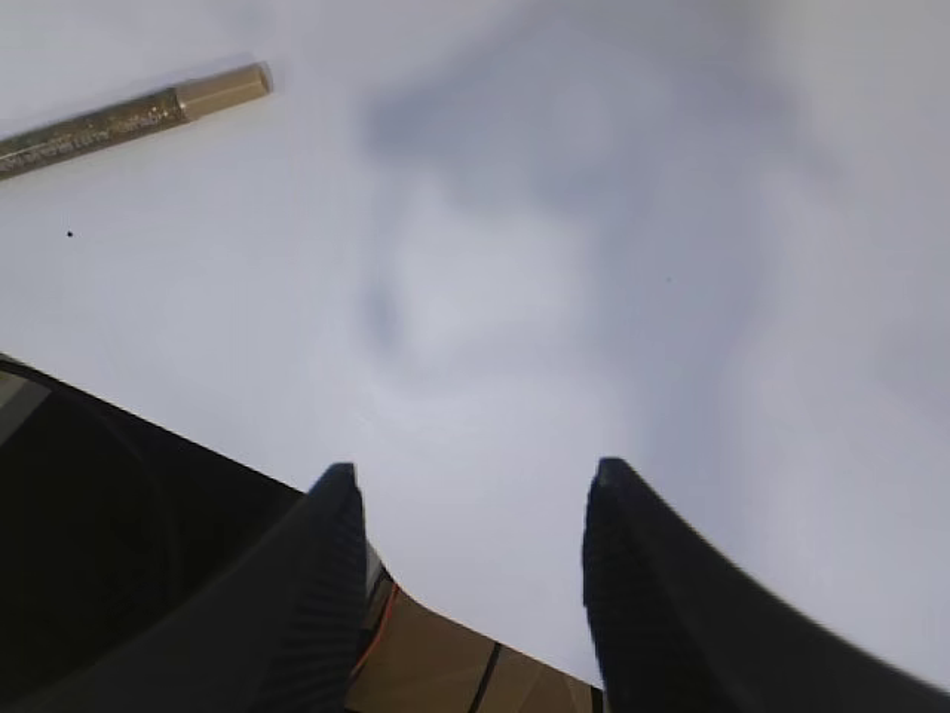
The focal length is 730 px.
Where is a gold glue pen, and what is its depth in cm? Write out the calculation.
Pixel: (135, 118)
Edge pixels: (126, 99), (138, 137)
Size in the image = √((138 − 126)² + (137 − 99)²) = 40 px
True size ≈ 1.5 cm
Distance = focal length × true size ÷ size in the image = 730 × 1.5 ÷ 40 = 27.4 cm
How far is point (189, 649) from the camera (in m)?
0.069
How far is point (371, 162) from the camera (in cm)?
29.1
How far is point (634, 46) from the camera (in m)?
0.281
